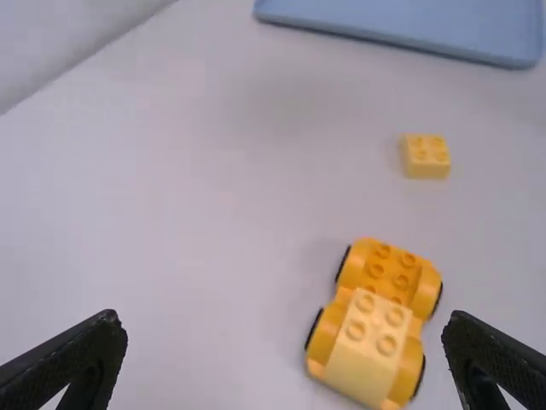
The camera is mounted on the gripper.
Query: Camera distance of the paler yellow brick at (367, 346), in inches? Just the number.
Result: 6.5
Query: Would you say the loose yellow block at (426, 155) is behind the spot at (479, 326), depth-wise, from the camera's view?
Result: yes
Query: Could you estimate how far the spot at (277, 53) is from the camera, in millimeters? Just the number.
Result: 413
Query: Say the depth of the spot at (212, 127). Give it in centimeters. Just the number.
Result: 32.8
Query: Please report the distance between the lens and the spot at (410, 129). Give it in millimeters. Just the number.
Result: 322
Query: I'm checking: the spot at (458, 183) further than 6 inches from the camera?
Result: yes
